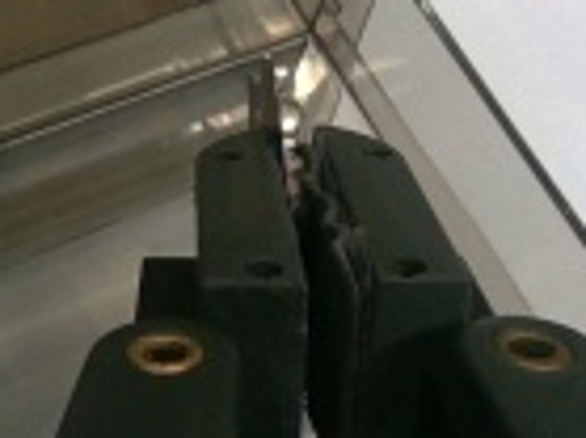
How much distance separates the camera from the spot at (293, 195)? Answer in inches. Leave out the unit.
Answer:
3.9
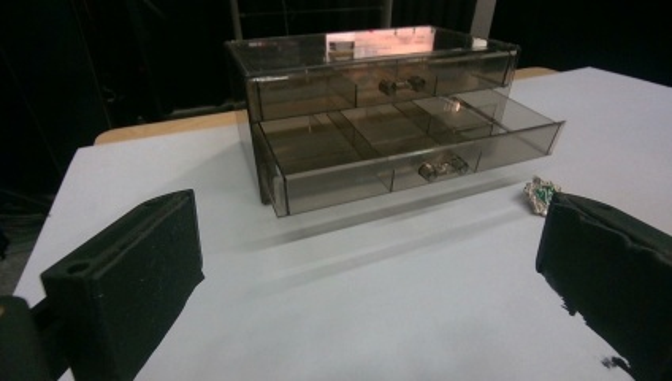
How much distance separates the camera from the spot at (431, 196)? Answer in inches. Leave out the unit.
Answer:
11.6
